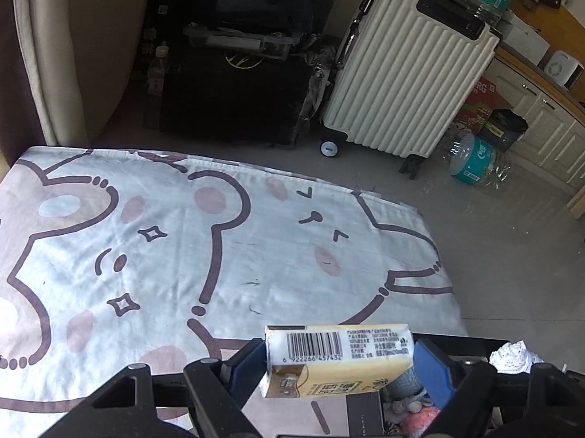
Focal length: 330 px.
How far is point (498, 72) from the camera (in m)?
1.17
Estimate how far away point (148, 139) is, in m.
0.66
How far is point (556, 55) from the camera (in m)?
1.36
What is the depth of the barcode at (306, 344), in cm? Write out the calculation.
Real span: about 2.2 cm
Edges: (287, 346), (341, 342)
Span in pixels = sqrt((341 - 287)^2 + (346 - 342)^2) = 54 px
Depth = focal length * real span / span in pixels = 330 * 2.2 / 54 = 13.4 cm
